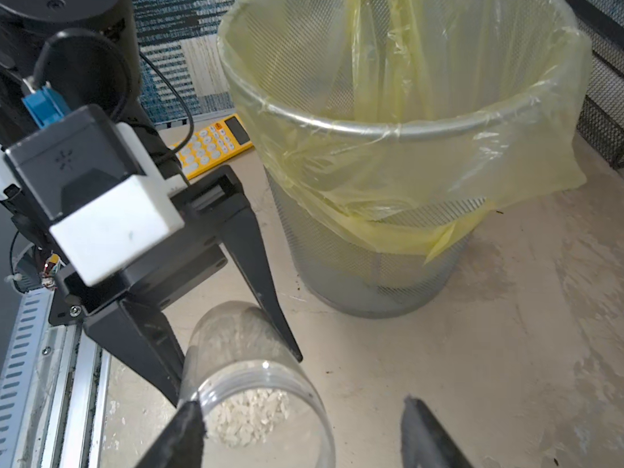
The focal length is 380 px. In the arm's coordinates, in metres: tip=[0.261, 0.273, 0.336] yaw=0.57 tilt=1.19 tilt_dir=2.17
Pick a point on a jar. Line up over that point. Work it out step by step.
Jar: at (269, 447)
Where the gripper would land: (312, 463)
Offset right in the image ≈ -0.014 m
Offset up in the image ≈ 0.003 m
Image right, in the arm's axes = (cos(yaw), sin(yaw)) = (cos(0.57), sin(0.57)) = (0.842, 0.540)
Image up, in the arm's axes = (-sin(yaw), cos(yaw)) = (-0.540, 0.842)
Move = offset right · image right + offset up · image up = -0.014 · (0.842, 0.540) + 0.003 · (-0.540, 0.842) = (-0.013, -0.005) m
Goal = tip + move = (0.261, 0.273) + (-0.013, -0.005) = (0.248, 0.268) m
Distance to move = √((-0.013)² + (-0.005)²) = 0.014 m
Lined up before the move (within 0.02 m)? 0.014 < 0.02, so yes
